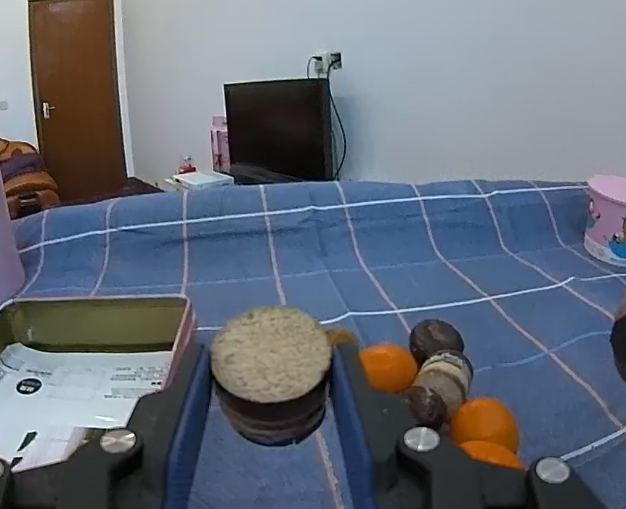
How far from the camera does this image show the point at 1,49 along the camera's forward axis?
300.7 centimetres

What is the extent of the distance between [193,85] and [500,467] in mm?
3061

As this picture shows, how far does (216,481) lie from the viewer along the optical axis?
0.646 ft

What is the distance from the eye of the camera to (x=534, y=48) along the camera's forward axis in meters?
1.088

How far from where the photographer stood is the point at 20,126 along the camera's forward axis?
3344mm

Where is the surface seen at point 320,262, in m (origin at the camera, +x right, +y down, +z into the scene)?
(0.008, 0.008, 0.448)

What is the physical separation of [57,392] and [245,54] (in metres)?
2.301

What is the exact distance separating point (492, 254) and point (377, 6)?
1375mm

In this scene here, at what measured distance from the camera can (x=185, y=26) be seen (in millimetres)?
2672

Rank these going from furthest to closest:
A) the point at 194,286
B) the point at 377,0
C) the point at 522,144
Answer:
the point at 377,0 → the point at 522,144 → the point at 194,286

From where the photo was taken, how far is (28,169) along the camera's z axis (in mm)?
2927

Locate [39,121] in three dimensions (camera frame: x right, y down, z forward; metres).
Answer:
(-2.544, -1.248, 3.464)

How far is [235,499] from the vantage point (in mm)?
186

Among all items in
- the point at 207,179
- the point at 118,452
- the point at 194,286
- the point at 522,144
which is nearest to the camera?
the point at 118,452

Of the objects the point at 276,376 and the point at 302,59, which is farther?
the point at 302,59

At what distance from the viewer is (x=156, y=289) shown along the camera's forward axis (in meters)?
0.401

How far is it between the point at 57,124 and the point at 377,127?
3381 mm

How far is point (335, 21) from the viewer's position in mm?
1670

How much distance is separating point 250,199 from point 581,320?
36.0cm

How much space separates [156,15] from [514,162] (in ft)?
9.945

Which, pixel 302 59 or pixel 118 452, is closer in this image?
pixel 118 452

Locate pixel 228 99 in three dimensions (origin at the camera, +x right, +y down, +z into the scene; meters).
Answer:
(-0.422, -0.791, 2.139)
